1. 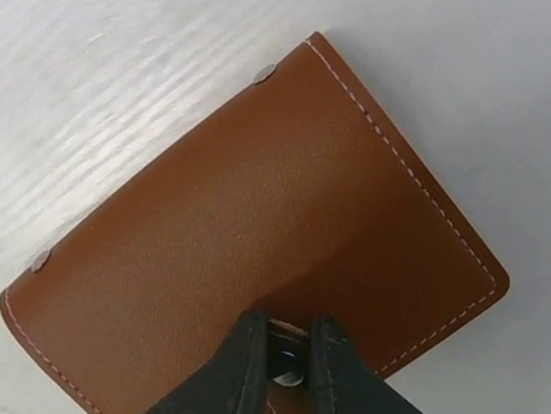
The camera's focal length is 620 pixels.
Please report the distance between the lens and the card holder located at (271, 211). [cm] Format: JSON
{"estimate_cm": 14.4}

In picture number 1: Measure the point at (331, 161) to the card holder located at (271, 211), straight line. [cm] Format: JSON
{"estimate_cm": 1.8}

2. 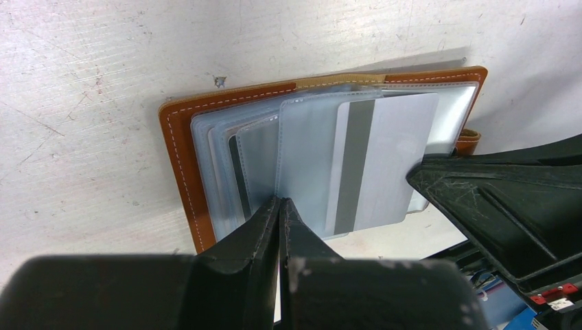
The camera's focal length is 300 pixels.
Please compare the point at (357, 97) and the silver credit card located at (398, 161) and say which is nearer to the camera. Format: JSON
{"estimate": "point at (357, 97)"}

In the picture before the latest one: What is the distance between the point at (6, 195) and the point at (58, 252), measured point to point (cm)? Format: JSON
{"estimate_cm": 3.0}

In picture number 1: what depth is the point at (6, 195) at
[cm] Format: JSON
{"estimate_cm": 16.9}

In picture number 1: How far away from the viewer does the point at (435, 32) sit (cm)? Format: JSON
{"estimate_cm": 15.2}

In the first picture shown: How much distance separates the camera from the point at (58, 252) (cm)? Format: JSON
{"estimate_cm": 15.1}

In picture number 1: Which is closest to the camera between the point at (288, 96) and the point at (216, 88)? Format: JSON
{"estimate": "point at (288, 96)"}

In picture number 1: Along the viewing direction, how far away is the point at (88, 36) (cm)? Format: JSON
{"estimate_cm": 16.0}

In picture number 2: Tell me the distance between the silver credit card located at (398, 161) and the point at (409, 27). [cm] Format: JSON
{"estimate_cm": 6.5}

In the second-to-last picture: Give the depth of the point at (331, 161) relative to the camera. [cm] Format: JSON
{"estimate_cm": 14.0}

